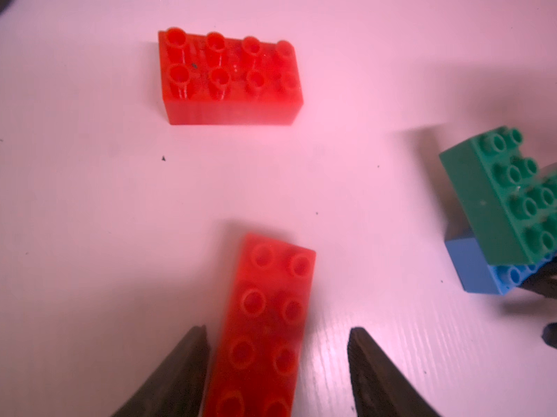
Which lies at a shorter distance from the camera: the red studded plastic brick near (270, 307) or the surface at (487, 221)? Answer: red studded plastic brick near (270, 307)
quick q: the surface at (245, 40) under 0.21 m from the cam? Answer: Yes.
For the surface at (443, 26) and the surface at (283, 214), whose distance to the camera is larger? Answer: surface at (443, 26)
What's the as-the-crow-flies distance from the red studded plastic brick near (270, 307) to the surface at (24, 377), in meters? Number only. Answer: 0.090
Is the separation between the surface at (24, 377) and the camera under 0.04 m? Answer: No.
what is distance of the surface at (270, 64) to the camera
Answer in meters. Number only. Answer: 0.111
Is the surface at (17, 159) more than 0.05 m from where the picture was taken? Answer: Yes.
